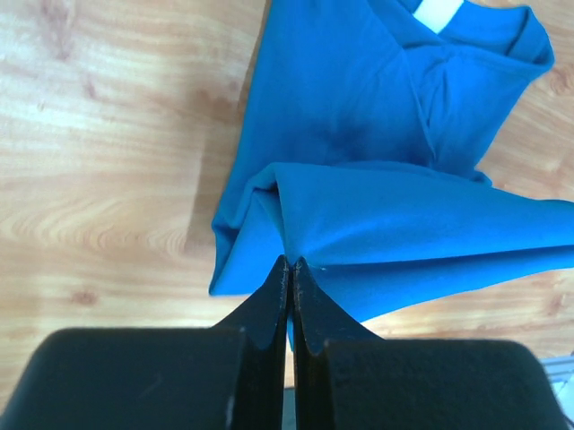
Compute the depth of the spot at <256, 154> in camera coordinates. Measure in m.
0.231
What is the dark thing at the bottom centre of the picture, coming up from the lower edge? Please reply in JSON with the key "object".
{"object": "gripper"}
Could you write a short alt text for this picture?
A dark gripper reaches over crumpled blue fabric on a pale, wood-toned surface.
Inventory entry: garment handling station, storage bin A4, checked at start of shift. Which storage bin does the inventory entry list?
Bin A4
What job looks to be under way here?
It looks like a piece of fabric is being handled, perhaps to fold or straighten it.
